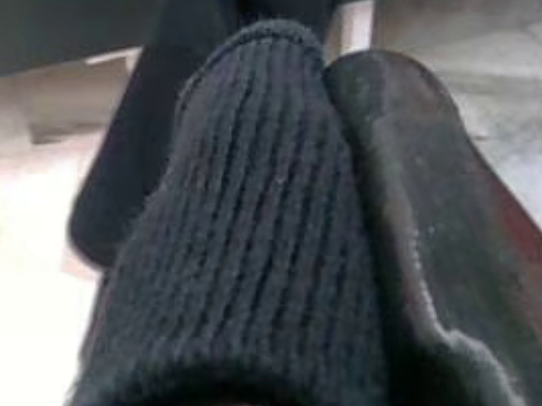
### depth of pixel (374, 199)
Report lengths in millimetres.
69 mm

### Which is nearer in depth, pixel (305, 41) or pixel (29, 331)?
pixel (305, 41)

### If I drew a straight line from pixel (244, 55) to pixel (374, 199), how long would it be (millimetres)?
21 mm

### Can you measure pixel (305, 41) to pixel (230, 116) (millimetres)?
20 mm

